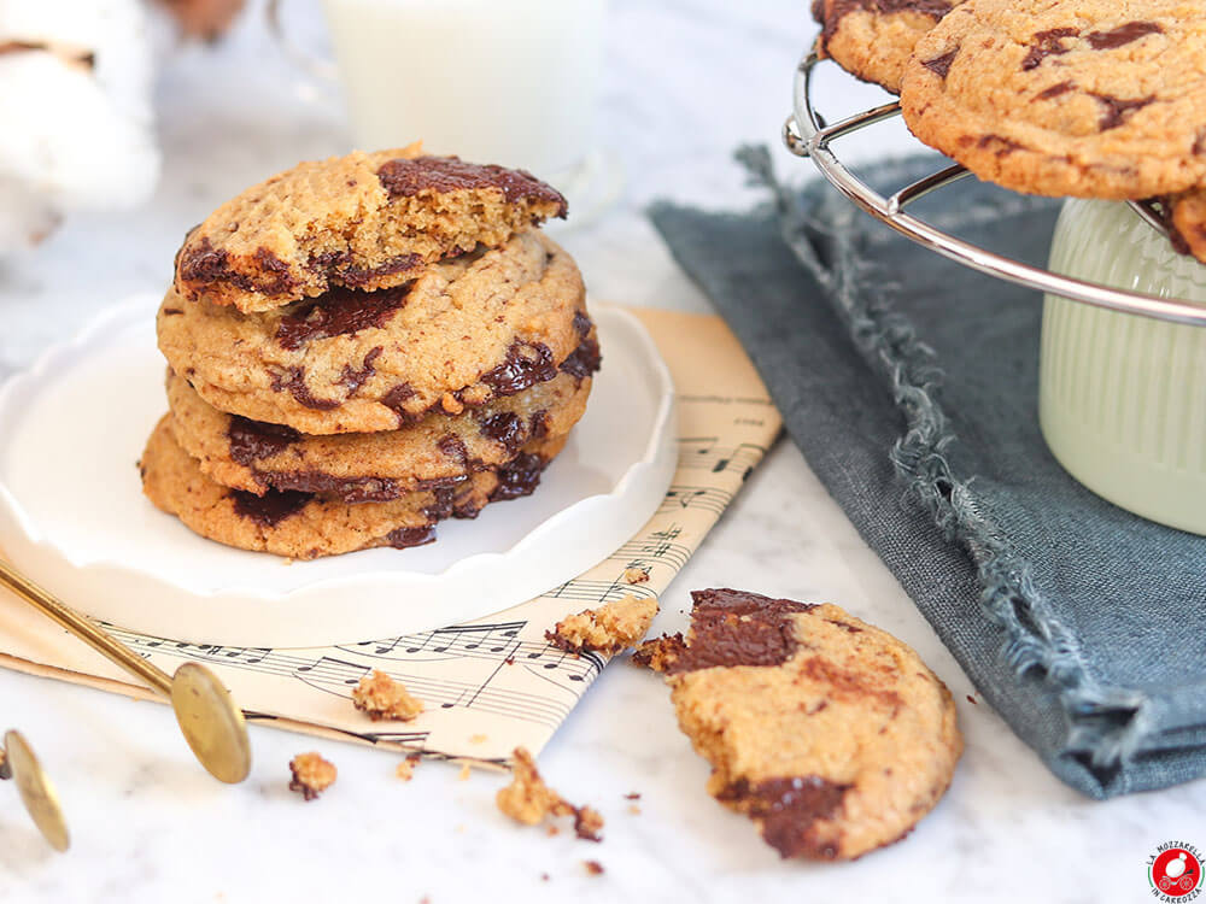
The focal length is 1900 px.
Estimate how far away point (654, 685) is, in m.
0.361
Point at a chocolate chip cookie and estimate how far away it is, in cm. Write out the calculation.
Location: (392, 344)
Edge pixels: (179, 373), (584, 315)
Size in the image = √((584 − 179)² + (373 − 315)²) = 409 px
Real size ≈ 8.0 cm
Depth = focal length × real size ÷ size in the image = 1900 × 8.0 ÷ 409 = 37.2 cm
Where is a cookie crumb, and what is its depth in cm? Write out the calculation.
Location: (606, 627)
Edge pixels: (550, 643), (656, 611)
Size in the image = √((656 − 550)² + (643 − 611)²) = 111 px
Real size ≈ 2.1 cm
Depth = focal length × real size ÷ size in the image = 1900 × 2.1 ÷ 111 = 35.9 cm
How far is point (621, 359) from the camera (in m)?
0.450
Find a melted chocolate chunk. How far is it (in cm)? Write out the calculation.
Location: (464, 178)
Edge pixels: (378, 171), (563, 198)
Size in the image = √((563 − 378)² + (198 − 171)²) = 187 px
Real size ≈ 3.7 cm
Depth = focal length × real size ÷ size in the image = 1900 × 3.7 ÷ 187 = 37.6 cm
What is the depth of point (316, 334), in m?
0.369
